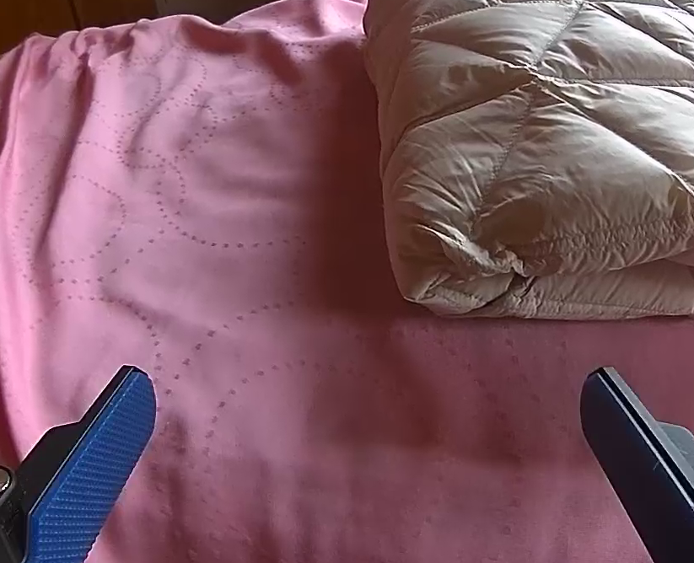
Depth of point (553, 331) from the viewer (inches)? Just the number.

7.9

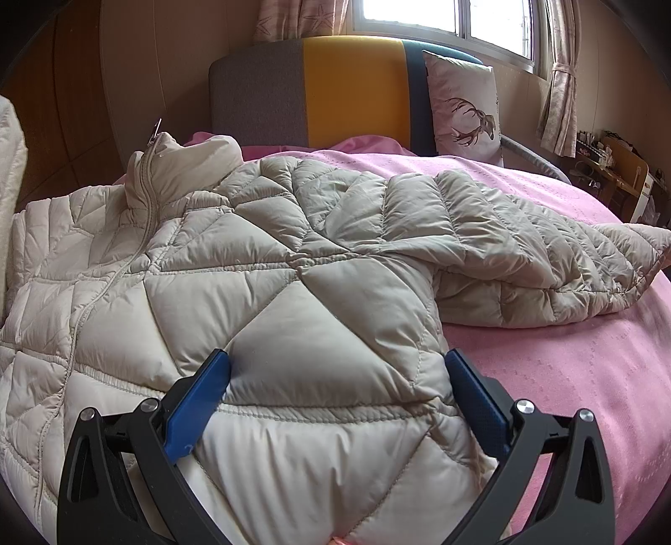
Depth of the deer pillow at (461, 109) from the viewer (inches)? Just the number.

27.2

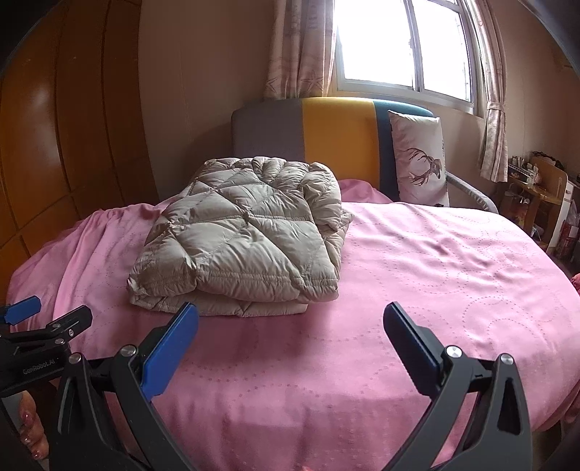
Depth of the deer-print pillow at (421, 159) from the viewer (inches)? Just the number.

37.0

